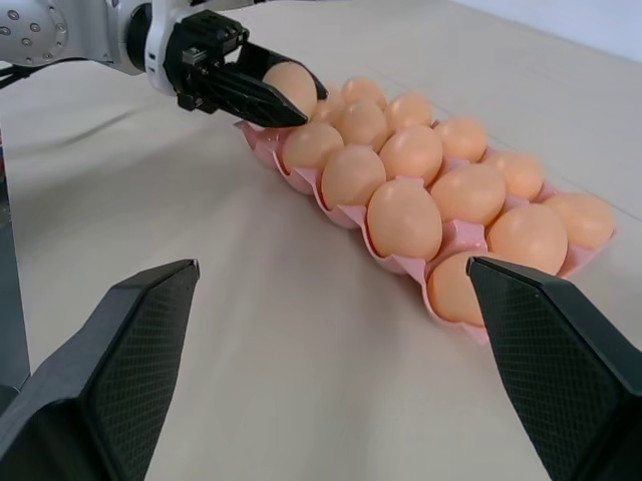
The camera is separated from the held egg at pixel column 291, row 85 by 26 cm.
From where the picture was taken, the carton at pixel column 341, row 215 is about 24 cm away.
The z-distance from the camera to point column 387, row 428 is 18 cm.
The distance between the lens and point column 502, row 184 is 23 cm.
